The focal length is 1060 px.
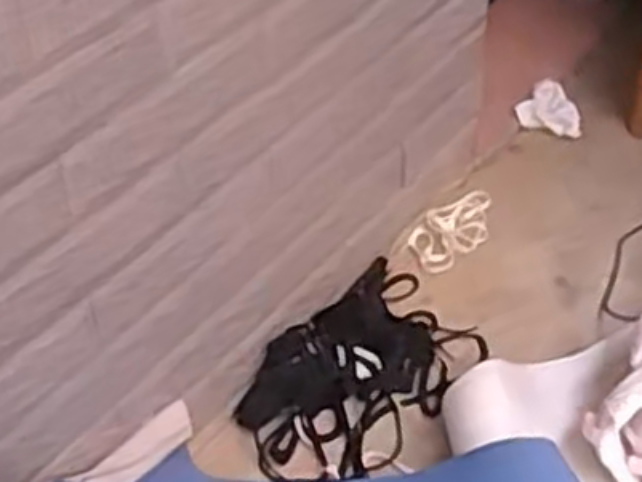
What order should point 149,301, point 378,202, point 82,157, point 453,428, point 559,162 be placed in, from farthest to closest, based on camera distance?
point 559,162
point 378,202
point 453,428
point 149,301
point 82,157

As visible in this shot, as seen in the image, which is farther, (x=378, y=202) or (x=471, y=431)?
(x=378, y=202)

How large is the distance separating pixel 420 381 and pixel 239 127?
376mm

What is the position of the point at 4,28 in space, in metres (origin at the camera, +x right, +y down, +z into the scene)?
(-0.202, -0.135, 0.676)

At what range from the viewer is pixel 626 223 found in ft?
4.552

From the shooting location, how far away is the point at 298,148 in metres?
1.035

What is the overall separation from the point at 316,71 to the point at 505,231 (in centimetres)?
45.3

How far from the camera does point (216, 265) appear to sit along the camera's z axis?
978 mm

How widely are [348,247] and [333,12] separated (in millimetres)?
296

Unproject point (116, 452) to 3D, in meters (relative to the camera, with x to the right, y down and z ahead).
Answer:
(-0.182, 0.187, 0.925)

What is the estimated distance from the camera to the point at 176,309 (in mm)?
946

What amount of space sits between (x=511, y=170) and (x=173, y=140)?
2.311ft

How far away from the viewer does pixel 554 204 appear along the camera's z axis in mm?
1418

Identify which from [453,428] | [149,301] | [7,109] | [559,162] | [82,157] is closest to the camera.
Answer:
[7,109]

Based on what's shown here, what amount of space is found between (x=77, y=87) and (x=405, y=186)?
1.944 ft

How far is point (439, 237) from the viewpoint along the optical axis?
1325 mm

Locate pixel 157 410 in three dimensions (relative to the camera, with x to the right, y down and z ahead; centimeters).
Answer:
(-15.2, 15.8, 97.5)

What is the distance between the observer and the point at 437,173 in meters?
1.358

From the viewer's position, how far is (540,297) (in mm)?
1255

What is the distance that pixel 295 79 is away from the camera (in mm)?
991

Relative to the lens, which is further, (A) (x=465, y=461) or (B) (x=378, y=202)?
(B) (x=378, y=202)

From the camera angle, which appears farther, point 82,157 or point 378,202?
point 378,202

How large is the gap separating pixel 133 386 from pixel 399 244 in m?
0.474
